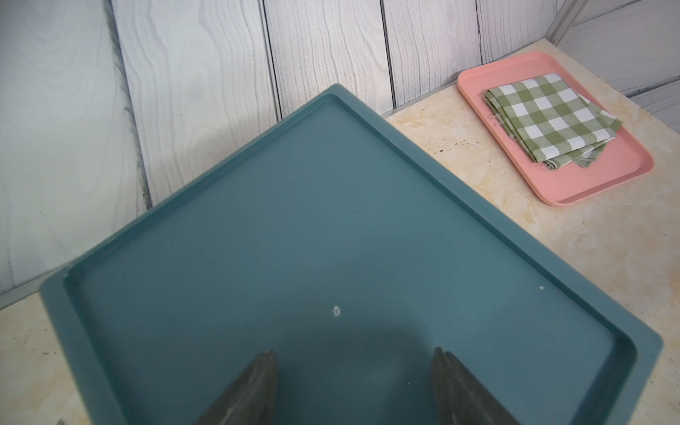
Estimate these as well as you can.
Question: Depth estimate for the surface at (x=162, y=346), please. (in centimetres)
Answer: 9.8 cm.

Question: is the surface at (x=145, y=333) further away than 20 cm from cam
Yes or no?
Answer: No.

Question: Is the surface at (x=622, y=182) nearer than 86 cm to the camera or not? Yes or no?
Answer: Yes.

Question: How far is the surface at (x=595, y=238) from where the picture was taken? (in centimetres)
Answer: 35.8 cm.

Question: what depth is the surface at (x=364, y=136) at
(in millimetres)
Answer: 144 mm.

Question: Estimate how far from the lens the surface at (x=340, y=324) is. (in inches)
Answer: 4.0 in.

